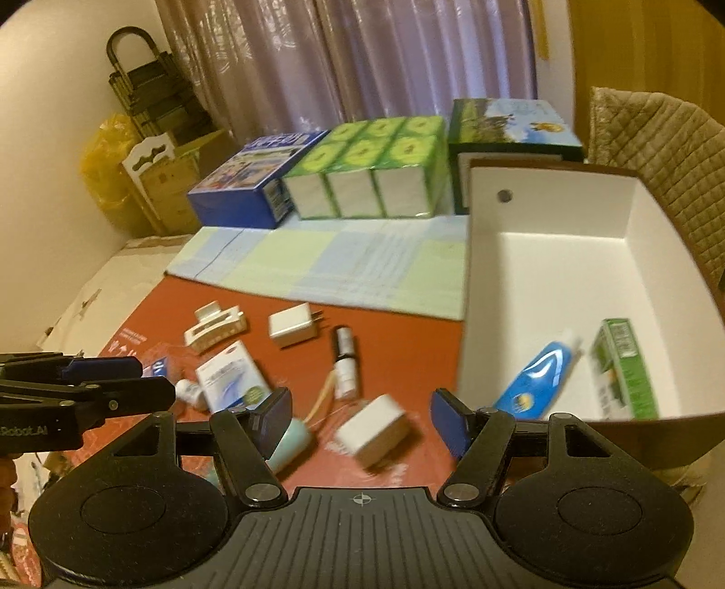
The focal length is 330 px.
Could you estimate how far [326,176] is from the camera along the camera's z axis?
0.511m

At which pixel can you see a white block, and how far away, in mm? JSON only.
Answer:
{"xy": [374, 426], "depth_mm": 260}

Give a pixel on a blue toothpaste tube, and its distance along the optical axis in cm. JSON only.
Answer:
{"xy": [539, 376], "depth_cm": 27.8}

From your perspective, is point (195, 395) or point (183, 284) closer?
point (195, 395)

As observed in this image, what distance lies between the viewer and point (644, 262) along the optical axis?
0.322 metres

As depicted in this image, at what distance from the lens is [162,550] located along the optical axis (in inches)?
1.45

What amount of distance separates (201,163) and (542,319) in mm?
1283

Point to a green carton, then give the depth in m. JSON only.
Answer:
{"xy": [622, 367], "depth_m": 0.220}

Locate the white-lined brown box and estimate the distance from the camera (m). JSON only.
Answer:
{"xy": [567, 203], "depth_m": 0.378}

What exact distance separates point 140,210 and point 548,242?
1.719 meters

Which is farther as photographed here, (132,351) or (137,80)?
(137,80)

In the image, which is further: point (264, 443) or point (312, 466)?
point (312, 466)

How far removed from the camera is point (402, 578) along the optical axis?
3.7 centimetres

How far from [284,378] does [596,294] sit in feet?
1.265

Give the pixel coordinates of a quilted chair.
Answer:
(661, 149)

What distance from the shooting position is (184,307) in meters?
0.514

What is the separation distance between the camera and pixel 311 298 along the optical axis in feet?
1.473

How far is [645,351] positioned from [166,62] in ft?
7.975

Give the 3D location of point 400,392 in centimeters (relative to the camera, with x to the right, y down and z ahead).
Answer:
(3.9, 7.8, 33.0)

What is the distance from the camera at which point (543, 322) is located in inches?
13.27

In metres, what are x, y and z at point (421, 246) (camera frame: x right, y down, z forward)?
(0.086, -0.096, 0.472)

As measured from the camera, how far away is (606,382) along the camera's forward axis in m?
0.243
